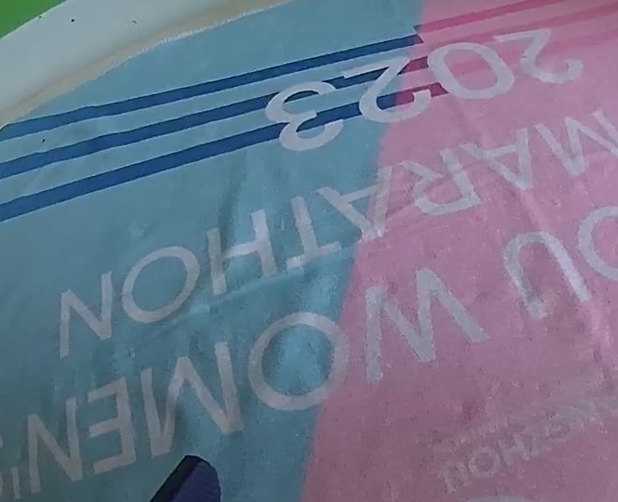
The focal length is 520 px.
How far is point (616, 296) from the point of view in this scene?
218 mm

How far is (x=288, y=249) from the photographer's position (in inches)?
10.93

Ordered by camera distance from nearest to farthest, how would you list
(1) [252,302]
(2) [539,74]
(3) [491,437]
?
(3) [491,437], (1) [252,302], (2) [539,74]

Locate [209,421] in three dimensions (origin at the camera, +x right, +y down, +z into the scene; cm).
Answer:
(-4.9, 7.8, 23.2)

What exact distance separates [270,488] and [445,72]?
0.939 feet

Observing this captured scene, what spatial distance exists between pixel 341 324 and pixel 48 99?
0.409 meters

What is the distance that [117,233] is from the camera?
0.319m

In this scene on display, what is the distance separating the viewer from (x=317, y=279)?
0.262 metres

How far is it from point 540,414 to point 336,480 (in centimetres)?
9.2

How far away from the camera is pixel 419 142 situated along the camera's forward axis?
30.4 cm

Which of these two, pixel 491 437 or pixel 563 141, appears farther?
pixel 563 141

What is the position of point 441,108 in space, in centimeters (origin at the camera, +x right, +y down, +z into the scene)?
(8.1, -9.4, 31.9)

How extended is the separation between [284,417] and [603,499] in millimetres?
144

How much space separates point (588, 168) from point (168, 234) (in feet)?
0.819

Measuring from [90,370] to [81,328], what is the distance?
2.9cm

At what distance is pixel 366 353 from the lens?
0.763 feet

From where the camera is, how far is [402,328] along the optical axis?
0.775 feet

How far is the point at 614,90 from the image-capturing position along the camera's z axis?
0.994ft

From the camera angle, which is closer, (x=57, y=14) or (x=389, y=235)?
(x=389, y=235)

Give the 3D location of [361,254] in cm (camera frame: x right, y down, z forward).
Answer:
(2.7, 0.2, 26.5)

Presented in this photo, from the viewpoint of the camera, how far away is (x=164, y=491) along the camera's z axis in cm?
9.5

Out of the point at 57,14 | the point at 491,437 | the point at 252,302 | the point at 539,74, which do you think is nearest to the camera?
the point at 491,437

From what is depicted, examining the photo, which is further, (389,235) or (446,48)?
(446,48)
